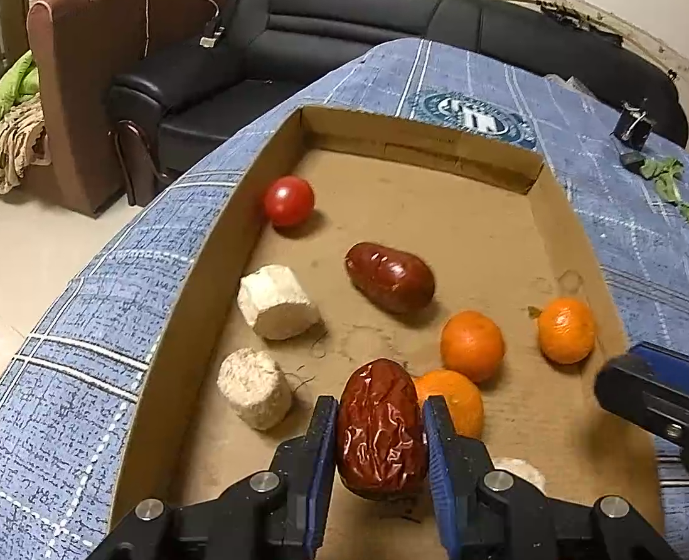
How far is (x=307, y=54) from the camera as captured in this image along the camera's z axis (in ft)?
4.10

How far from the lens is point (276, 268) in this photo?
17.2 centimetres

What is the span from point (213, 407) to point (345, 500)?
0.07 metres

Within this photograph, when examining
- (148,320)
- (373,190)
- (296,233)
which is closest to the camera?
(148,320)

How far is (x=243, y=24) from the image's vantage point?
4.204 feet

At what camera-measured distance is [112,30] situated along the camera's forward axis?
0.94m

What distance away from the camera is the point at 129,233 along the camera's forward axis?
218 millimetres

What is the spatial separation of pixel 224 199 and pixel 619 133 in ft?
1.91

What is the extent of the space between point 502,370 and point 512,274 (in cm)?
7.5

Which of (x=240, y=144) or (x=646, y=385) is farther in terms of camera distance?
(x=240, y=144)

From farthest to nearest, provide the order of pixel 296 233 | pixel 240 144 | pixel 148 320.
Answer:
pixel 240 144 > pixel 296 233 > pixel 148 320

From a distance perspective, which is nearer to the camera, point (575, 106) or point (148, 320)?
point (148, 320)

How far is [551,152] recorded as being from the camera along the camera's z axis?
37.6 centimetres

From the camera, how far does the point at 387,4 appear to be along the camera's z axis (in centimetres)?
111.9

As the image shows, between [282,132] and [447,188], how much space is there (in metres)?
0.13

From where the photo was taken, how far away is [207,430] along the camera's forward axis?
5.74 inches

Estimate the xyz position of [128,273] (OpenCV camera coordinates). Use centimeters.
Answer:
(-12.0, -0.5, 19.0)

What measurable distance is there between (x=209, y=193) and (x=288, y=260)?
82 millimetres

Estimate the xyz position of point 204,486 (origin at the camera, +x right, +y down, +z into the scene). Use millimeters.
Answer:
(-58, 80, 130)

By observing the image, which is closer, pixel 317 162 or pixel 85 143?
pixel 317 162

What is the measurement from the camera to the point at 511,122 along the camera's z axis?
0.41 meters

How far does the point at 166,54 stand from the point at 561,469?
158.1 cm

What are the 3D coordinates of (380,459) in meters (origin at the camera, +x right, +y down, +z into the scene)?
(0.009, 0.048, 0.095)
